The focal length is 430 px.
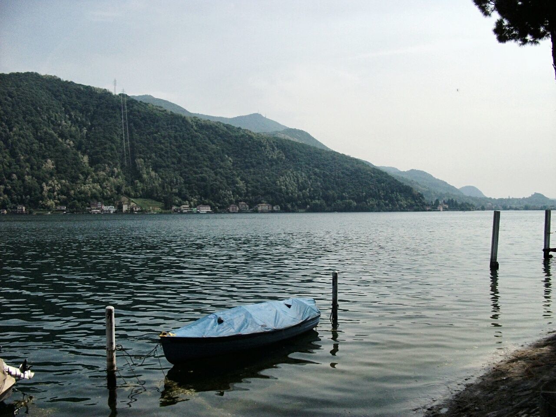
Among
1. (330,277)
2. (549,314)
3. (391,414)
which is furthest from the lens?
(330,277)

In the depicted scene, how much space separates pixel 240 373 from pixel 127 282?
1872 cm

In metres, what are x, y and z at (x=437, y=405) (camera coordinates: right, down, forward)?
(4.05, 4.99, 10.98)

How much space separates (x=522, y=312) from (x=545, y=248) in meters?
21.3

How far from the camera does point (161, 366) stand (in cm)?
1425

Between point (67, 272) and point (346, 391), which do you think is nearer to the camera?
point (346, 391)

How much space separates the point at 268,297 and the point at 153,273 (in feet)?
42.3

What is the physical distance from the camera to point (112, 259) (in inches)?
1654

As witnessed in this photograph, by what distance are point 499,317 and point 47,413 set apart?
18410 mm

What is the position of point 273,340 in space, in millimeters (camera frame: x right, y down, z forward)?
(-182, 4818, 15766)

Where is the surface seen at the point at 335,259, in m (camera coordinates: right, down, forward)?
(5.70, 5.01, 42.88)

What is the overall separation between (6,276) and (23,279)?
2.22 meters

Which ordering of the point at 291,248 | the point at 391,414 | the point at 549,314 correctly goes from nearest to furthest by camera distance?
the point at 391,414, the point at 549,314, the point at 291,248

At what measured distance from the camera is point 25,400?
11.8 metres

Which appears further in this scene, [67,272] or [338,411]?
[67,272]

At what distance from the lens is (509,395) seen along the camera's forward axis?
10.3m

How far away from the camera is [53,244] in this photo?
185 ft

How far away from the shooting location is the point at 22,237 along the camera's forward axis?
66812 mm

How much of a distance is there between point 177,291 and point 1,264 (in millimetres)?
21682

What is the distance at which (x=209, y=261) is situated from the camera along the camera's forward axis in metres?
41.6

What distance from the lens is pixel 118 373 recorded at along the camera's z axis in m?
13.6

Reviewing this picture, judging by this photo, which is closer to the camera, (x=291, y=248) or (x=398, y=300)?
(x=398, y=300)

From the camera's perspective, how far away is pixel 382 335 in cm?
1736
